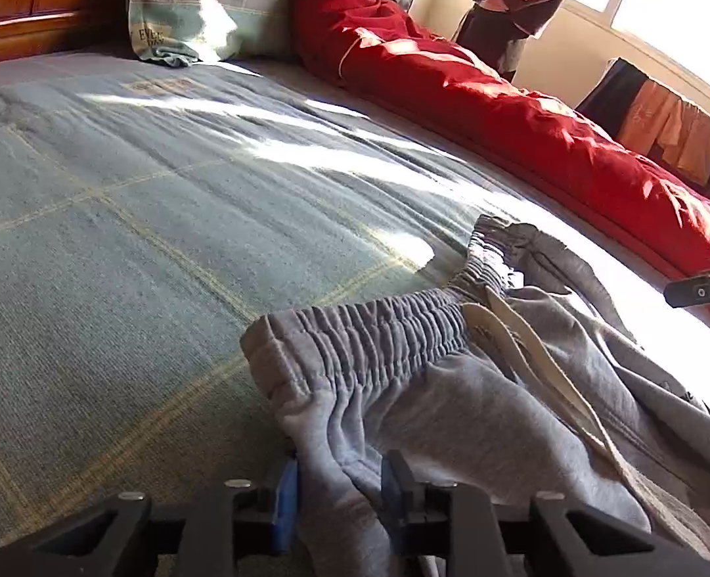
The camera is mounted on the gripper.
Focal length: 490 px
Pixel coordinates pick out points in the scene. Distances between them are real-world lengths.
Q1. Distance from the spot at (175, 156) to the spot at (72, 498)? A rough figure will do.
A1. 30 cm

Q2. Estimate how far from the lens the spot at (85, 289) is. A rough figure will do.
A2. 21 cm

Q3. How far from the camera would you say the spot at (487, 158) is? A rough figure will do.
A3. 75 cm

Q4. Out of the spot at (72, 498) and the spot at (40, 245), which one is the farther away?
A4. The spot at (40, 245)

